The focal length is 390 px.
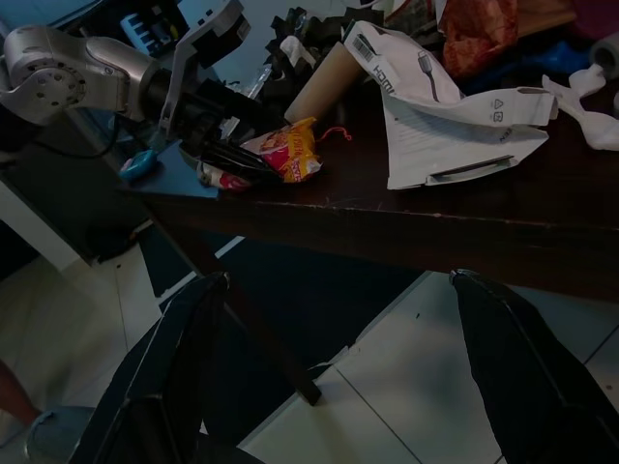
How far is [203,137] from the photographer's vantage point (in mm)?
343

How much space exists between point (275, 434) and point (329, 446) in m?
0.159

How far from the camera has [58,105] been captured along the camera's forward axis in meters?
0.333

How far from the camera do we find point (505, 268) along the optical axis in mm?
245

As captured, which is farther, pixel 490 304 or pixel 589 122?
pixel 589 122

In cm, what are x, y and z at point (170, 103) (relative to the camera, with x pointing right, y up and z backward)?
(-11.7, 10.4, -33.4)

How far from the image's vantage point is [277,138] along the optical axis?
0.368 m

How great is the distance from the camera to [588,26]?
0.285 meters

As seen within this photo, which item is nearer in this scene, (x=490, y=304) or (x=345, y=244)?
(x=490, y=304)

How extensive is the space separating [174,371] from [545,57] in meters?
0.340

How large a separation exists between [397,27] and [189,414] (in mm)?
421

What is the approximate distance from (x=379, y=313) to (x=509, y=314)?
3.528 feet

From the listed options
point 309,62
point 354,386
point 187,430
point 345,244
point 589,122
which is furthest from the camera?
point 354,386

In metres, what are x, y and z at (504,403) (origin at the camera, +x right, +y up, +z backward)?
(0.041, -0.038, -0.082)

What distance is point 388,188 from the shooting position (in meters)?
0.269

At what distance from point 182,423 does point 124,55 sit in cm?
36.2

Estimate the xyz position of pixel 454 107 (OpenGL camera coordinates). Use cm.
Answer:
(9.7, 7.8, -26.0)

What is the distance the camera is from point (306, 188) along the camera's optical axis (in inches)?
13.66

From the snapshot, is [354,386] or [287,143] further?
[354,386]

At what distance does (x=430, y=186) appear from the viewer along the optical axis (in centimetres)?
27.1

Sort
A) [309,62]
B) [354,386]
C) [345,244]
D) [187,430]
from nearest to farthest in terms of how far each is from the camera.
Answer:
[187,430] < [345,244] < [309,62] < [354,386]

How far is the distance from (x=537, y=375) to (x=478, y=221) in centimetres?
17.1

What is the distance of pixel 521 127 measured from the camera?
0.242 m
